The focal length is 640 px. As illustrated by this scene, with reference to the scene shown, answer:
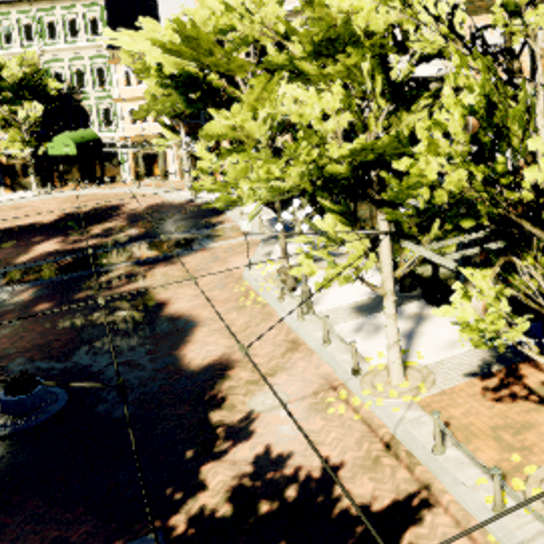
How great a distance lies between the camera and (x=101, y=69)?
47.9 meters

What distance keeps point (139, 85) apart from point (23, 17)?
10.0 meters

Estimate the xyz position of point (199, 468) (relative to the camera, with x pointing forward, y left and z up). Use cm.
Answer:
(1502, 136, -387)

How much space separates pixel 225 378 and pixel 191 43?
10547 mm

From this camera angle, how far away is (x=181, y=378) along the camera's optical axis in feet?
62.3

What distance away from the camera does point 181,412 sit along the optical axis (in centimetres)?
1730

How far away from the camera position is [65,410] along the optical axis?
18395 millimetres

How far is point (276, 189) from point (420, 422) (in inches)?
238

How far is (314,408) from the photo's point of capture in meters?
16.4

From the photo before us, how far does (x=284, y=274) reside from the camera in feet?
75.4

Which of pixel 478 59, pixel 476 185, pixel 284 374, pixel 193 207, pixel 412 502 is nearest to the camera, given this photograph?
pixel 478 59

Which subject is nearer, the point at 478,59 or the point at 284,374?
the point at 478,59

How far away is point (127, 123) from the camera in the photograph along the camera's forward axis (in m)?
48.5

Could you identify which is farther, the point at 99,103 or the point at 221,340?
the point at 99,103

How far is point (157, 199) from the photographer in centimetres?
4285

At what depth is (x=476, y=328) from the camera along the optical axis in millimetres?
10373

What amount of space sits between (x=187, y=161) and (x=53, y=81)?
1158cm

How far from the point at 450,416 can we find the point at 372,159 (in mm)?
5972

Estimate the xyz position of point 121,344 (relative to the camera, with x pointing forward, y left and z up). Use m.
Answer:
(21.80, 4.47, -1.96)

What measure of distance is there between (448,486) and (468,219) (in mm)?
5220

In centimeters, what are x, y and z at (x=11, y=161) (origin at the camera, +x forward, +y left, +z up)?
(5050, 1899, 860)

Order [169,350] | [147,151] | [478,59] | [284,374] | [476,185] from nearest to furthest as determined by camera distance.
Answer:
[478,59] → [476,185] → [284,374] → [169,350] → [147,151]

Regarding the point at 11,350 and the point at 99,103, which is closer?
the point at 11,350
